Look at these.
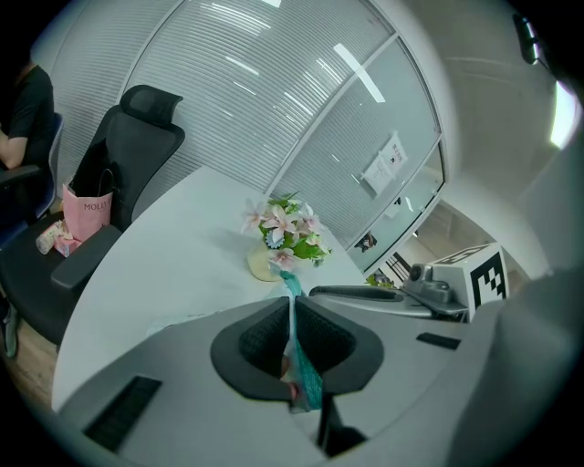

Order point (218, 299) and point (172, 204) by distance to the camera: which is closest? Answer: point (218, 299)
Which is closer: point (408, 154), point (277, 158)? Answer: point (277, 158)
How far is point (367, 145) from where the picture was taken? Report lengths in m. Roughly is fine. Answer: approx. 0.84 m
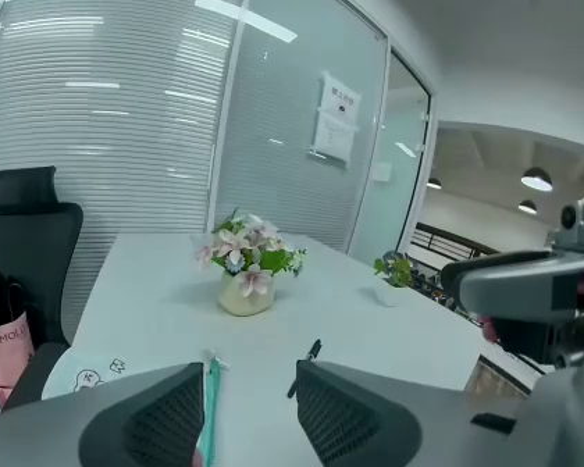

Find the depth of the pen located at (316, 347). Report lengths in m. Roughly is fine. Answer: approx. 0.34 m
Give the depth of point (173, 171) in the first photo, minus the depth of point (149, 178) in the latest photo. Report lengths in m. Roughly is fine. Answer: -0.14 m
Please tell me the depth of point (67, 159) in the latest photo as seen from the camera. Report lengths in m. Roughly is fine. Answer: approx. 0.51 m
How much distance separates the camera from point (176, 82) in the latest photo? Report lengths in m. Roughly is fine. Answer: approx. 0.71 m
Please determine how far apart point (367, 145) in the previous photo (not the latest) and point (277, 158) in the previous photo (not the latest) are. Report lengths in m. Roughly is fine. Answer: approx. 0.67 m
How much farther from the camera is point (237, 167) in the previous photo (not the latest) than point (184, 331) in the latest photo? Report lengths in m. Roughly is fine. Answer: 0.42 m
